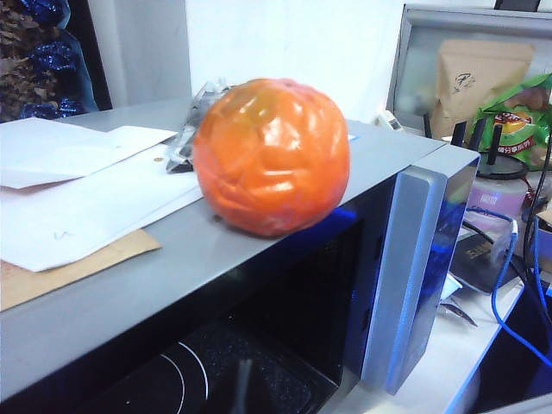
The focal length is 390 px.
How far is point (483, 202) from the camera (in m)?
0.739
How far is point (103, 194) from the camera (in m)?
0.231
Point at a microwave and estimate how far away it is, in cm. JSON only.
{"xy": [216, 260], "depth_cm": 18.5}
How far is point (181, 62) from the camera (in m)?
0.565
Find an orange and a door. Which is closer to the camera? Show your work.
Orange: pixel (272, 155), depth ≈ 16.3 cm
Door: pixel (414, 276), depth ≈ 33.7 cm
Depths: 16.3 < 33.7
Closer to the camera: orange
